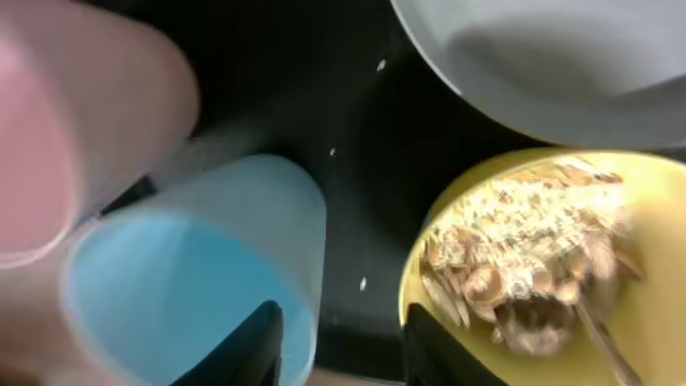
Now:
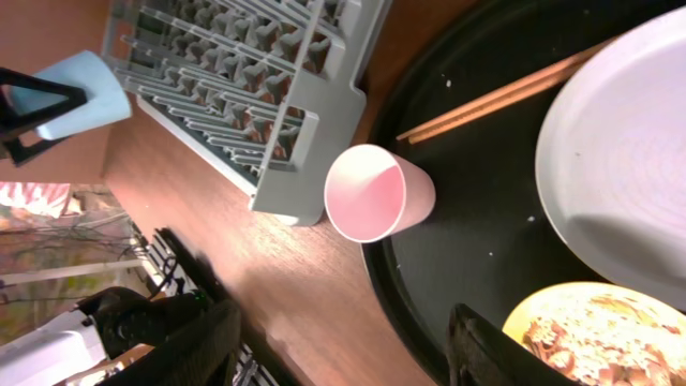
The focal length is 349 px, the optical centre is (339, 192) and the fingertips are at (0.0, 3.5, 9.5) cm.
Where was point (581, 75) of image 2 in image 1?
out of view
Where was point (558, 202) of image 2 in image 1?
[425, 19]
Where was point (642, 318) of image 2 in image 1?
[571, 177]
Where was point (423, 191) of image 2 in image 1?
[147, 74]
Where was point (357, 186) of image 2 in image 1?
out of view
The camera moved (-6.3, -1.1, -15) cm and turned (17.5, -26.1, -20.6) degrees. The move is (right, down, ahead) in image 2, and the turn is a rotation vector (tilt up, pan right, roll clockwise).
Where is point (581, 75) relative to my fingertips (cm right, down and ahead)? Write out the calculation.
Match in image 1: out of view, so can't triangulate
Estimated depth ~ 24.3 cm
Right of the camera ~ 17.0 cm
Down from the camera ~ -8.2 cm
From the fingertips = (right, down, depth) - fingertips = (17.0, -8.2, 24.3) - (0.0, 3.5, 9.5) = (17.0, -11.7, 14.8) cm
Between the fingers? no
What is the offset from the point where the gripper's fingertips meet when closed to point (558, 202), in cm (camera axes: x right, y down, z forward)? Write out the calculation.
Match in image 1: (425, 19)
Lens distortion: small
Corrected for the turn = (425, 19) rotated by (-17.5, 26.1, 20.6) degrees = (662, 186)
Disparity in x = 662 - 558 = 104 px
Pixels from centre = 662 - 339 = 323 px
Depth = (focal length * move right - pixels from centre * move ahead) / disparity = (349 * (-6.3) - 323 * (-15)) / 104 = (-2198.7 - (-4845)) / 104 = 2646.3 / 104 = 25.4 cm
Right of the camera ~ 16.1 cm
Down from the camera ~ 0.7 cm
From the fingertips = (right, down, depth) - fingertips = (16.1, 0.7, 25.4) - (0.0, 3.5, 9.5) = (16.1, -2.8, 15.9) cm
Between the fingers? no
